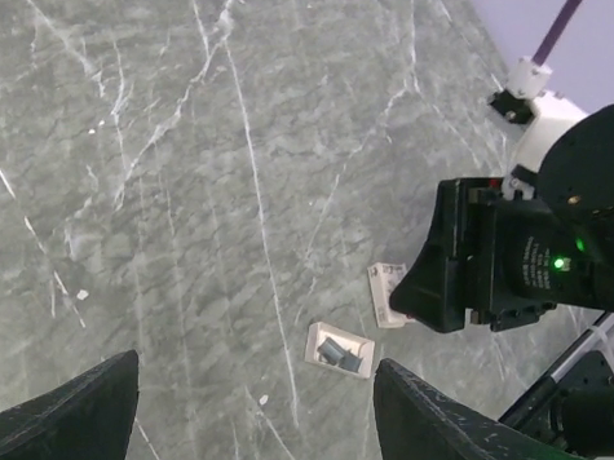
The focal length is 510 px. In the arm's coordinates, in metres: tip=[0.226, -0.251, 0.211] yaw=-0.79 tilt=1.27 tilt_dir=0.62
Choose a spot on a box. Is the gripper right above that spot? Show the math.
Box: pixel (358, 345)
Spot straight below the gripper: (121, 430)
Offset right in the picture: about 0.174 m
Offset up in the picture: about 0.076 m
Picture right, in the arm's axes = (cos(yaw), sin(yaw)) = (cos(-0.79), sin(-0.79)) = (0.704, -0.710)
Picture up, in the arm's axes = (-sin(yaw), cos(yaw)) = (0.710, 0.704)
Move = offset right * picture right + offset up * picture up = 0.174 * (0.704, -0.710) + 0.076 * (0.710, 0.704) = (0.176, -0.070) m
New position = tip + move = (0.226, -0.251) + (0.176, -0.070) = (0.402, -0.321) m
Length of the move = sqrt(0.176^2 + (-0.070)^2) = 0.189 m
Lined up (within 0.02 m)? 0.189 >= 0.02, so no
